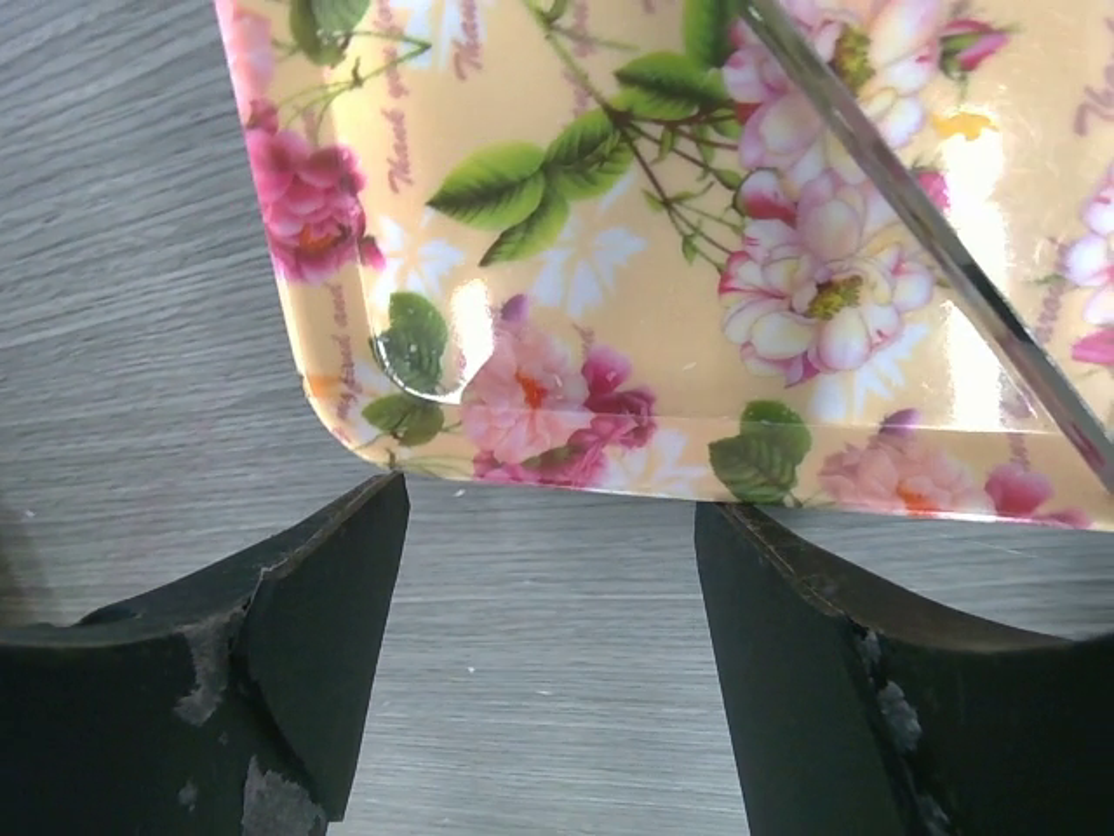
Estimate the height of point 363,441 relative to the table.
Roughly 1.6 centimeters.

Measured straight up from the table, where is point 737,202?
Roughly 0.0 centimeters.

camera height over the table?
Roughly 13.3 centimeters.

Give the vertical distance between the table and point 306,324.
Roughly 1.5 centimeters.

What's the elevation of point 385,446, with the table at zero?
Roughly 1.5 centimeters.

